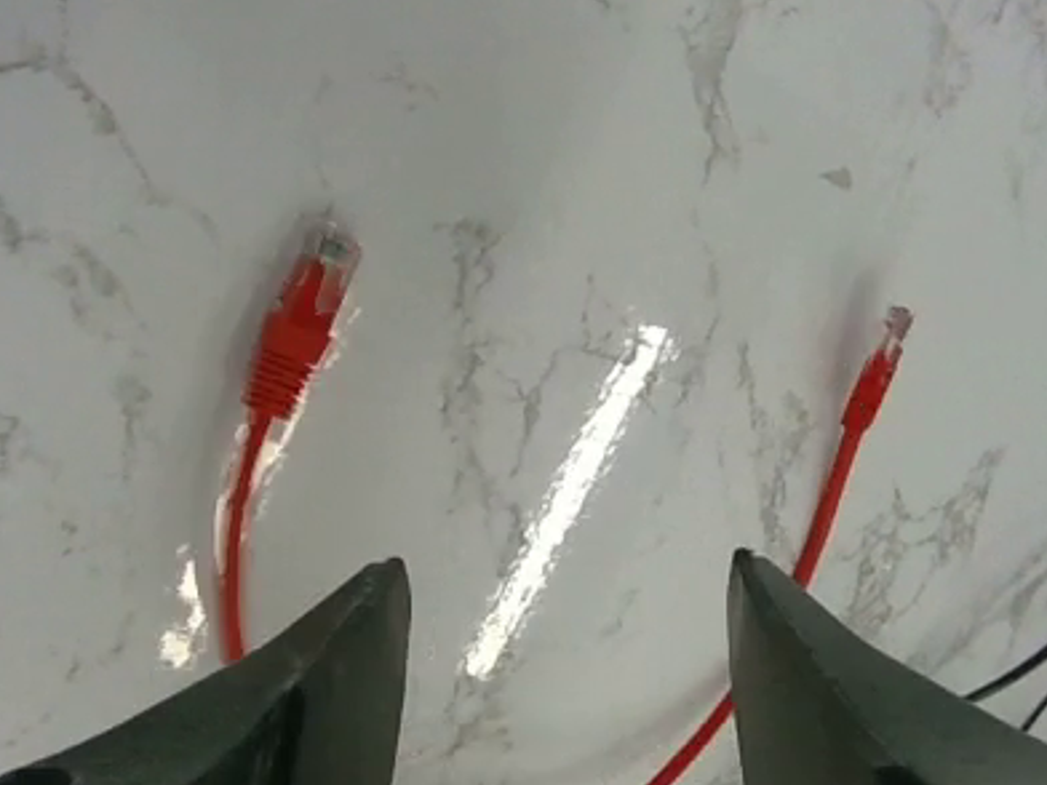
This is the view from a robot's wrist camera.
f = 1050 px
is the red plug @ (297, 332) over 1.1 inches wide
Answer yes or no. no
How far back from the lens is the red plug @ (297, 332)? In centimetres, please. about 22.9 centimetres
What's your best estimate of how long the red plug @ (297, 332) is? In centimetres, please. about 4.6 centimetres
